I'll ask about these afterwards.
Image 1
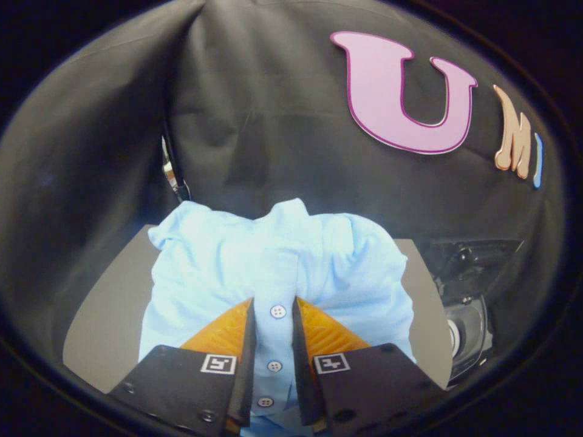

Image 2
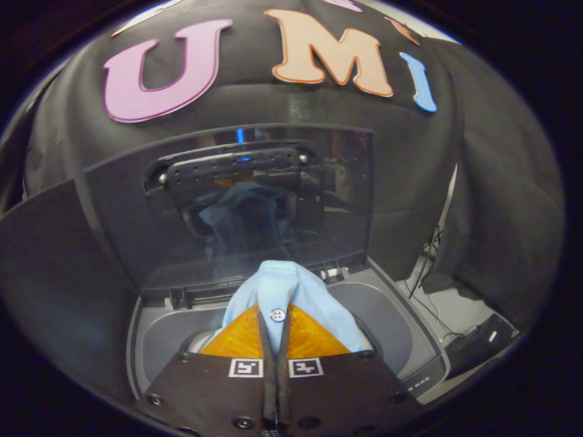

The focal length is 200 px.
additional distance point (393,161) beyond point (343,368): 42 cm
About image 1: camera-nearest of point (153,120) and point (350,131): point (153,120)
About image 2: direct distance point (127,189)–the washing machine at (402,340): 37 cm
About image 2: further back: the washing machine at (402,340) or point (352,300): point (352,300)
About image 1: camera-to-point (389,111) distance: 28 cm
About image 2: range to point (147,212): 17 cm
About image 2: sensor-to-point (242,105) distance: 31 cm
